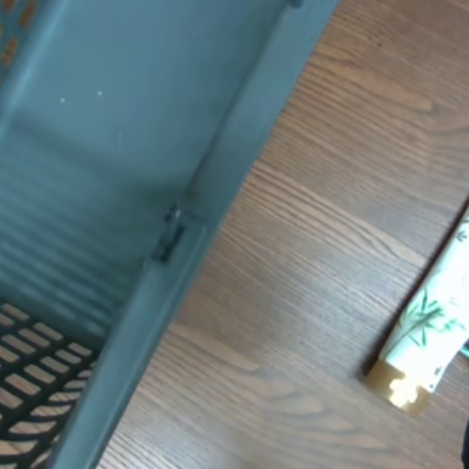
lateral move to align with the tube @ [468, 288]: right 21.2 cm
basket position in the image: [108, 187]
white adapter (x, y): not in frame
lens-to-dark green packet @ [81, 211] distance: dark green packet not visible
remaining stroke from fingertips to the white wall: no white wall in view
